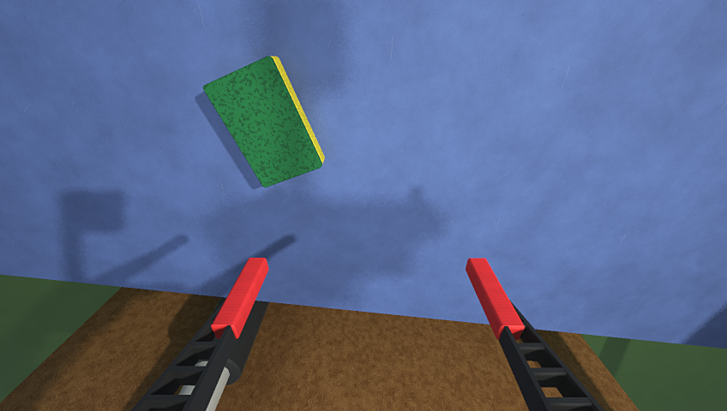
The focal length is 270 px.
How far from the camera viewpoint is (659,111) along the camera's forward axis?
0.823 feet

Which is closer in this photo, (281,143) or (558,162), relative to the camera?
(281,143)

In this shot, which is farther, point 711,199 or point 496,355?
point 496,355

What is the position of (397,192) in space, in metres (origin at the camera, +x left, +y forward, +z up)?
(-0.037, 0.292, 0.014)

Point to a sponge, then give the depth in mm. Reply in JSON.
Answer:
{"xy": [267, 121], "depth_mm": 233}

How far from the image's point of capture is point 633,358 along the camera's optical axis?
1.542 metres

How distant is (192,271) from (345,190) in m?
0.234

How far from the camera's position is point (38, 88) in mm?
243

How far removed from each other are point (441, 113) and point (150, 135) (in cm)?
28.3

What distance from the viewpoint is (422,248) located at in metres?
0.330

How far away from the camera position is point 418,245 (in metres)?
0.327

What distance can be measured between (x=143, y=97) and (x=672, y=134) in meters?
0.502

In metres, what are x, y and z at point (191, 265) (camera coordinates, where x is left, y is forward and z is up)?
(0.220, 0.345, -0.077)

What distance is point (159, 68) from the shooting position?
23.5cm

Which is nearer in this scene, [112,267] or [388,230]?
[388,230]

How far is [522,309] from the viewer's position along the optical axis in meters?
0.382

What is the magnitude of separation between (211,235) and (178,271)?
0.081 meters

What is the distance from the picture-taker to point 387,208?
30.2 cm
